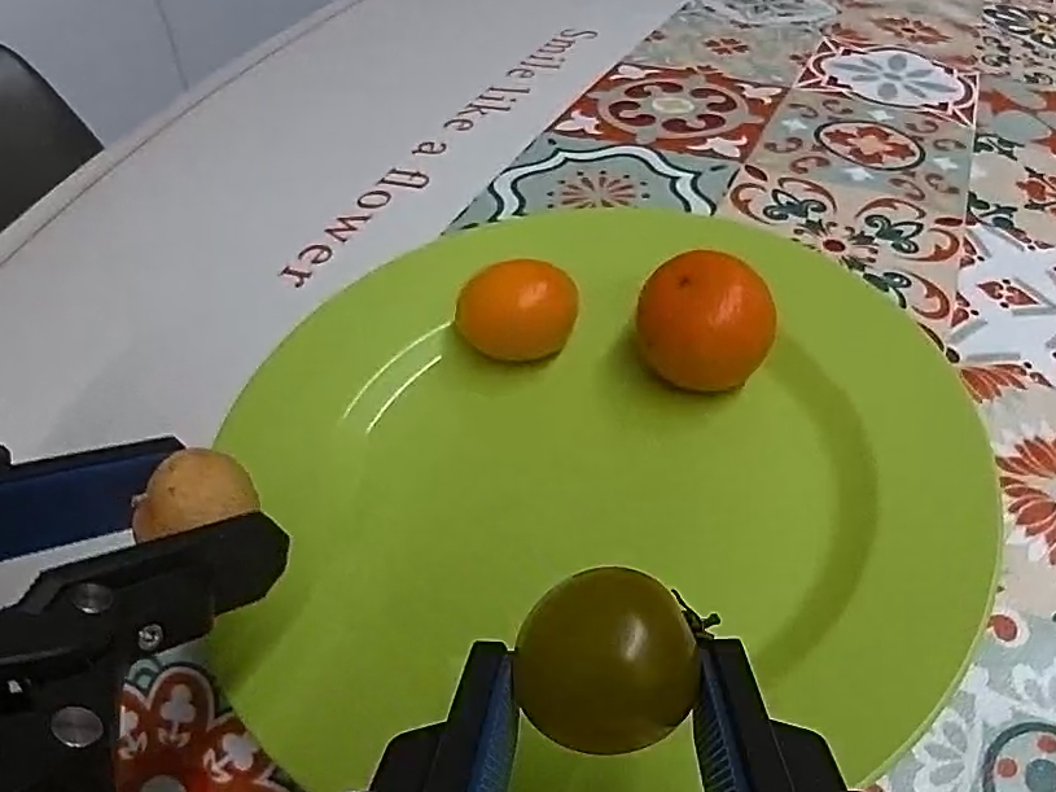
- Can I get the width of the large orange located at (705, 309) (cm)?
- Roughly 4.0 cm
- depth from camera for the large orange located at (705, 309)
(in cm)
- Roughly 21.7 cm
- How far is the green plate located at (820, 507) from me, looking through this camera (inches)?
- Roughly 8.2 in
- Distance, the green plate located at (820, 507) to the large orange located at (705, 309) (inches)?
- Roughly 2.5 in
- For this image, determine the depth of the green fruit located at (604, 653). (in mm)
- Roughly 104 mm
